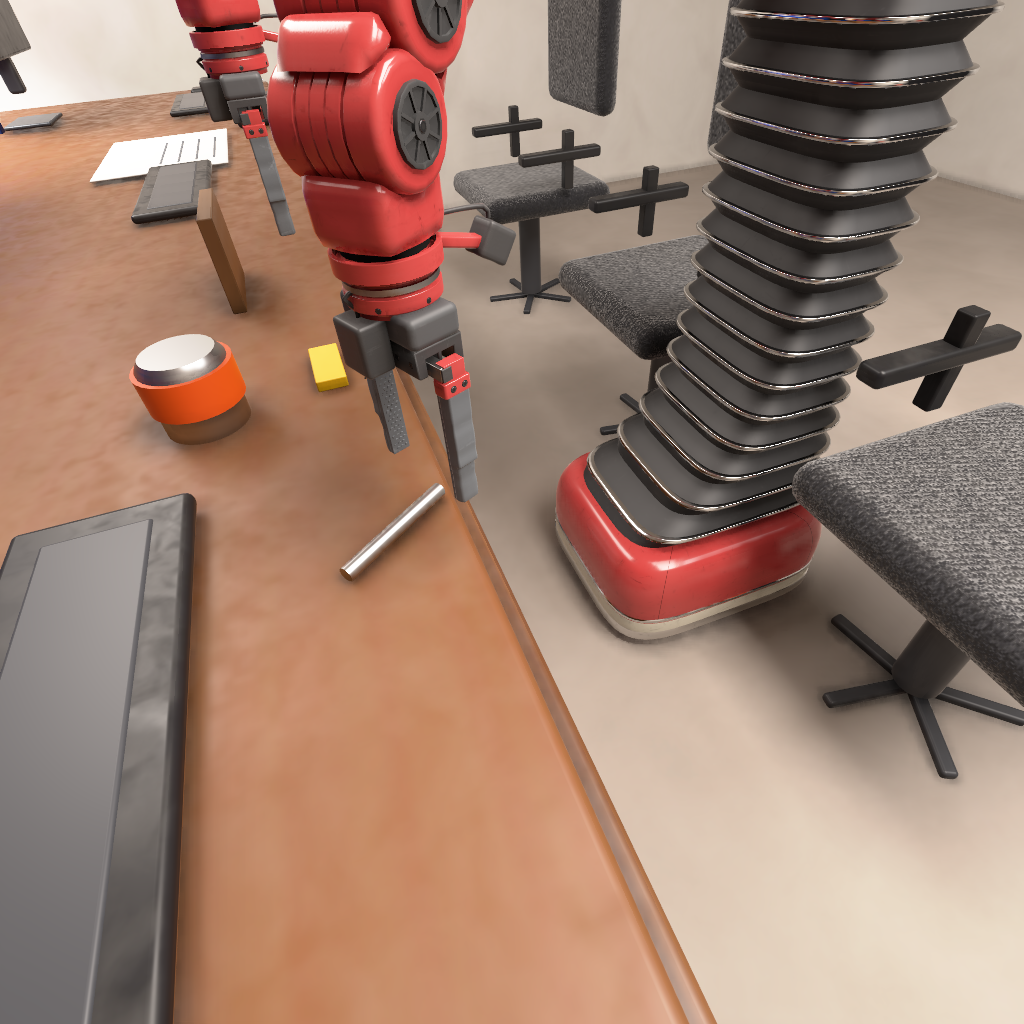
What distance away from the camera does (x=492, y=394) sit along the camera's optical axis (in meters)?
2.060

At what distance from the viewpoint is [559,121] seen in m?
3.504

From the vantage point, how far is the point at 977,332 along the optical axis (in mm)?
929

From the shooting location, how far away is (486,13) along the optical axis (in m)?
3.052

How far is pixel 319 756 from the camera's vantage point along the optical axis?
368 mm

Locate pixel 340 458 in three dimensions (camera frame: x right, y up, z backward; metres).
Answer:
(-0.174, 0.054, -0.590)

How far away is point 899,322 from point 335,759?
2.662 meters

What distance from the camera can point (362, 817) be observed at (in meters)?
0.340

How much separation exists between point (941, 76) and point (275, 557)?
94.6 centimetres

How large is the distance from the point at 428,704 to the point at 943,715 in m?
1.201

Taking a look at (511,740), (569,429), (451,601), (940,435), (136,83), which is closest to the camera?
(511,740)

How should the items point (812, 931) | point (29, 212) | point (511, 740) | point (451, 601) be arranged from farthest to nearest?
point (29, 212) > point (812, 931) > point (451, 601) > point (511, 740)

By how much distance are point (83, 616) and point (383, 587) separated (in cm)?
21.6

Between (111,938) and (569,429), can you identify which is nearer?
(111,938)

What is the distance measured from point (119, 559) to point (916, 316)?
9.097 feet

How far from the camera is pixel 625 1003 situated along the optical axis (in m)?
0.274

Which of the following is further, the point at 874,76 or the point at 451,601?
the point at 874,76

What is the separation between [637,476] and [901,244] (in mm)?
2574

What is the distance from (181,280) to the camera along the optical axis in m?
0.963

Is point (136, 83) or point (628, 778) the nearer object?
point (628, 778)

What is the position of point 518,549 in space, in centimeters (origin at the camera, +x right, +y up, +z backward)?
(1.7, -9.8, -151.7)

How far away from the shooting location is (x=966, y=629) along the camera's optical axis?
757mm

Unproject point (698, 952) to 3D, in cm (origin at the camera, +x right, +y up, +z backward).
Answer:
(28.6, -67.6, -89.2)
